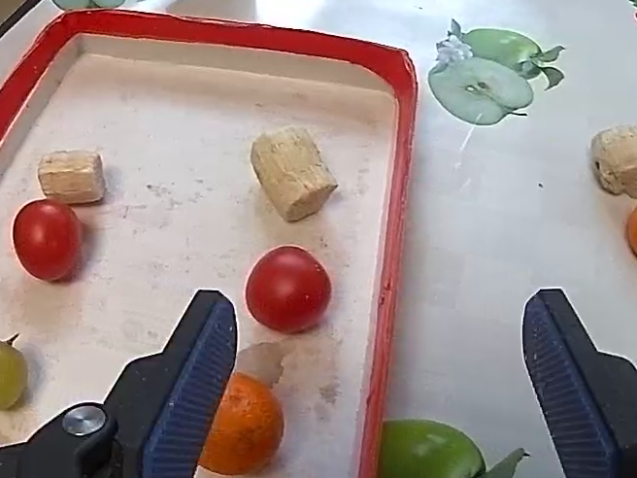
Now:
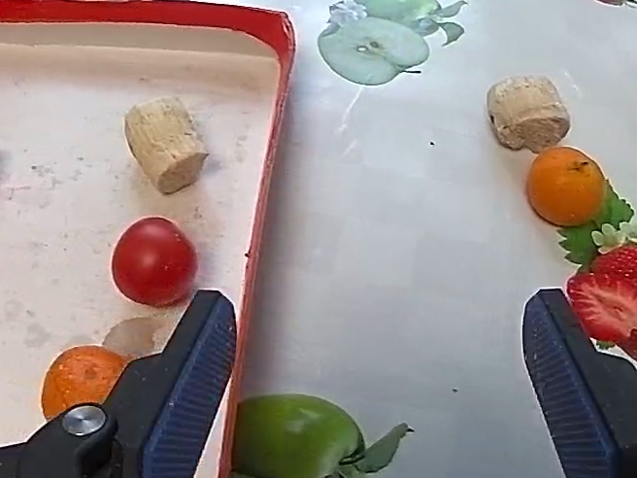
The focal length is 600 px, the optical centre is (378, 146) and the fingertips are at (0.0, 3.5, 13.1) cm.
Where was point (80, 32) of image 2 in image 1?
[192, 52]
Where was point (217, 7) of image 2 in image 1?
[336, 39]
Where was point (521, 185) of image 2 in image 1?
[622, 228]
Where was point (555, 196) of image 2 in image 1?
out of view
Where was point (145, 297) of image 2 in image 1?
[278, 324]
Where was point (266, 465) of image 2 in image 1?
out of view
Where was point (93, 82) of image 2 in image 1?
[206, 103]
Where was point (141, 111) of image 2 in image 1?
[271, 139]
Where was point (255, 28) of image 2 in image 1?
[374, 63]
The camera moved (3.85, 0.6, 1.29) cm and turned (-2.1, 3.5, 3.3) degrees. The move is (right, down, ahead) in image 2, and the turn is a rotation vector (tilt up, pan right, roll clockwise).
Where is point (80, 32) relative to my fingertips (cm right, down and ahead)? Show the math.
Same point in image 1: (192, 52)
Lens distortion: too large to triangulate
Depth ~ 29.8 cm
Right of the camera ~ -16.4 cm
Down from the camera ~ -6.3 cm
Offset = (right, down, depth) - fingertips = (-16.4, -6.3, 29.8) - (0.0, 3.5, 13.1) = (-16.4, -9.8, 16.7) cm
Would the fingertips close on that exact spot? no
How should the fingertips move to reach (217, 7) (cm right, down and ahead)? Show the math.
Same point in image 1: (336, 39)
Lens distortion: too large to triangulate
Depth ~ 29.1 cm
Right of the camera ~ -8.2 cm
Down from the camera ~ -7.1 cm
Offset = (right, down, depth) - fingertips = (-8.2, -7.1, 29.1) - (0.0, 3.5, 13.1) = (-8.2, -10.6, 16.0) cm
Would the fingertips close on that exact spot? no
